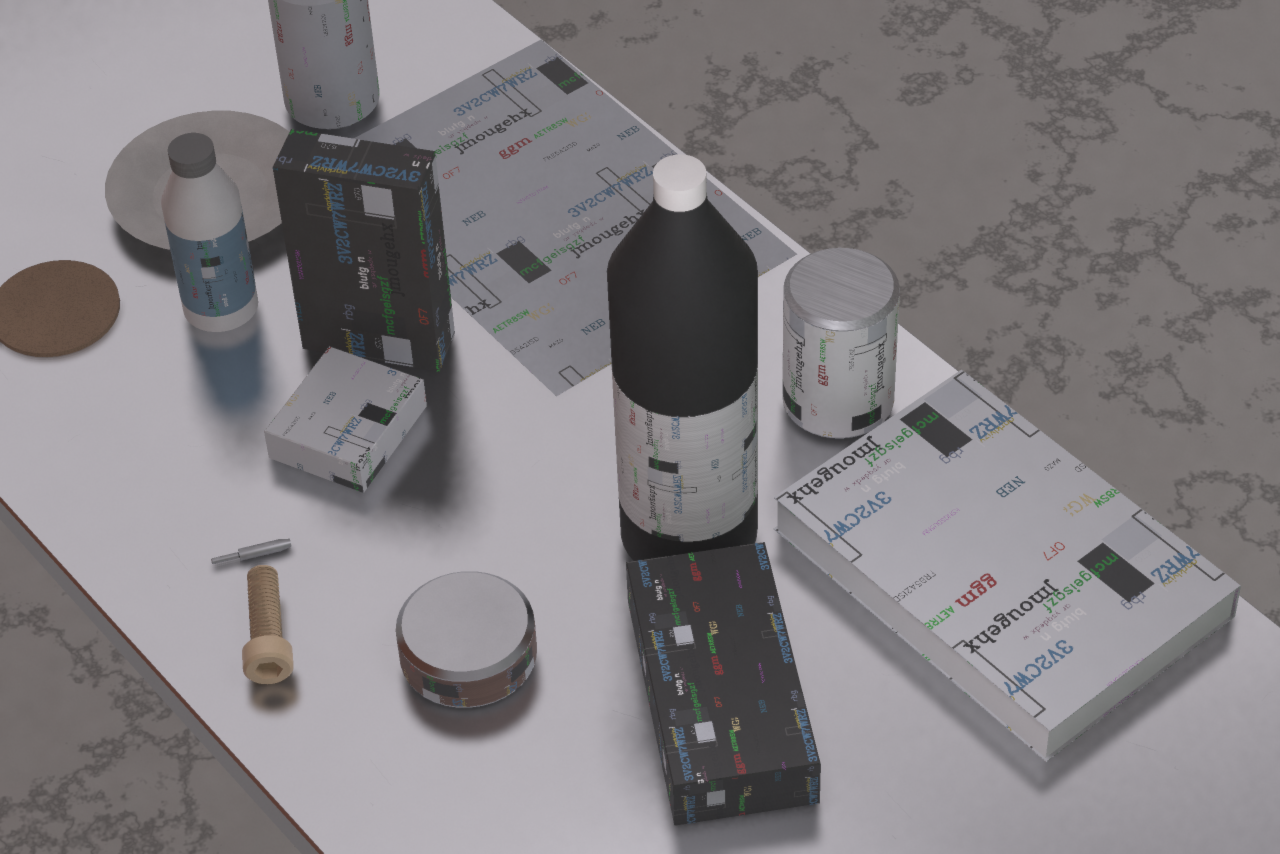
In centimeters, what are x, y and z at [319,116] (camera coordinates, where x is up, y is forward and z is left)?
(22.4, 214.4, 23.2)

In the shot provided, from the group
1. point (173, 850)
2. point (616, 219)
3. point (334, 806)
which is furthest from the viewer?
point (173, 850)

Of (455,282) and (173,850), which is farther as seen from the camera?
(173,850)

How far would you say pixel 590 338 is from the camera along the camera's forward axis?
201.2 centimetres

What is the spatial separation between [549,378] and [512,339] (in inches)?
1.77

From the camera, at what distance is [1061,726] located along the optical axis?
1.758m

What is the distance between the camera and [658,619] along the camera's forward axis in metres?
1.797

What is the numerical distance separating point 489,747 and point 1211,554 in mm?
1458

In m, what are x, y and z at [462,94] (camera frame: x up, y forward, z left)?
(0.245, 2.182, 0.131)

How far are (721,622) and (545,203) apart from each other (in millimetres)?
430

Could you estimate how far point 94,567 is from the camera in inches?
74.43

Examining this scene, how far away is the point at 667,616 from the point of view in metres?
1.798

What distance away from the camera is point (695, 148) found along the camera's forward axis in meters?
3.510

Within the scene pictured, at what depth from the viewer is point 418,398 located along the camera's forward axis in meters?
1.957

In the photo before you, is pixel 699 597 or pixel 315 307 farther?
pixel 315 307

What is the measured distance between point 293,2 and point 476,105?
0.564 ft

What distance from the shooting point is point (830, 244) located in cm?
339.5
